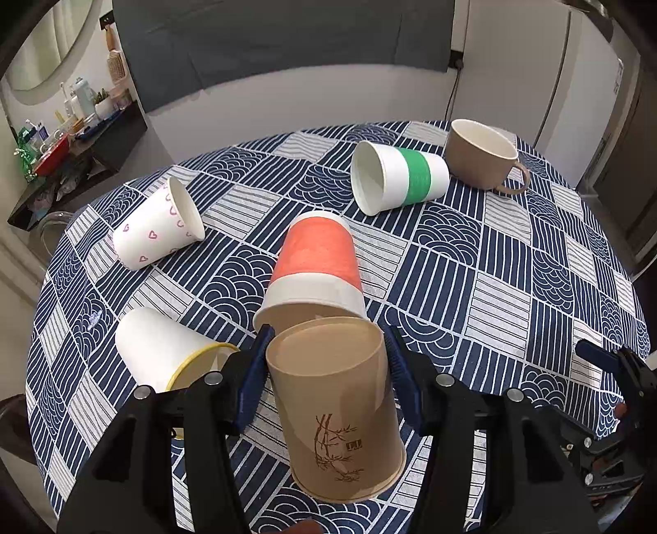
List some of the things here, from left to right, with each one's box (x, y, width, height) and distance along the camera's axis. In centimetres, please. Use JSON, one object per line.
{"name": "white heart-print cup", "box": [113, 177, 92, 93], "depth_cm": 19.6}
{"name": "orange and white cup", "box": [253, 211, 114, 123], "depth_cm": 14.4}
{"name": "green and white cup", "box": [351, 141, 99, 75], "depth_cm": 20.7}
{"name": "brown ceramic mug", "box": [443, 119, 88, 76], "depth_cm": 24.1}

